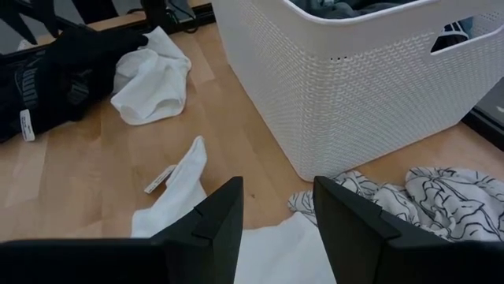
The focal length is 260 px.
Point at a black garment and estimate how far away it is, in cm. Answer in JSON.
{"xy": [58, 83], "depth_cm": 42.9}
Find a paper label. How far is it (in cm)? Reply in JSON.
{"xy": [25, 119], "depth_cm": 41.7}
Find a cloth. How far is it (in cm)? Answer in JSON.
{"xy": [147, 101], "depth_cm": 44.3}
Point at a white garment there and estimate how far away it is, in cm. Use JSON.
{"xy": [282, 257], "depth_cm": 25.2}
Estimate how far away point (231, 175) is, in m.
0.35
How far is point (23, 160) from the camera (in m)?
0.40
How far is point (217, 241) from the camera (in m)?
0.06
